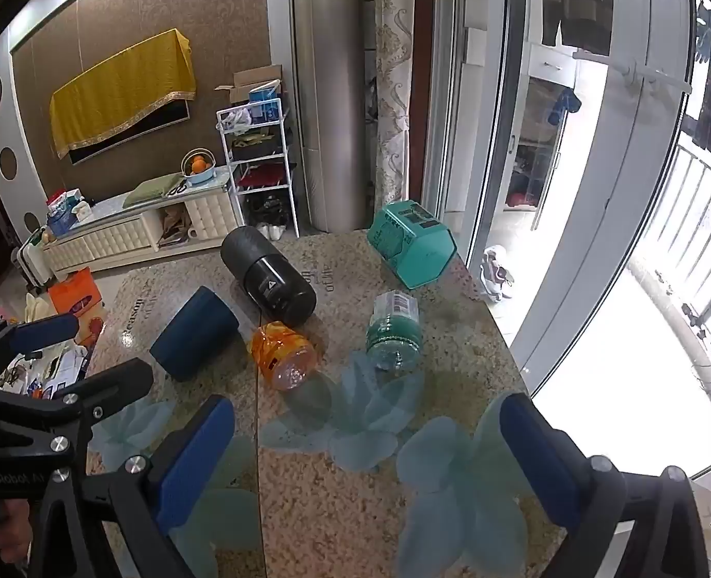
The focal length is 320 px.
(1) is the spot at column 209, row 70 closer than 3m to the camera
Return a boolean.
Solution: True
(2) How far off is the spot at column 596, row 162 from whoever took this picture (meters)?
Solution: About 0.45m
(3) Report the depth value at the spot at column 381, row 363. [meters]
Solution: About 0.35m
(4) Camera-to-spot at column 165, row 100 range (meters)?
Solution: About 1.35m
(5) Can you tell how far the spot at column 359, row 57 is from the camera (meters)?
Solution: About 1.22m
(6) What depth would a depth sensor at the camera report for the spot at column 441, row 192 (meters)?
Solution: About 1.63m
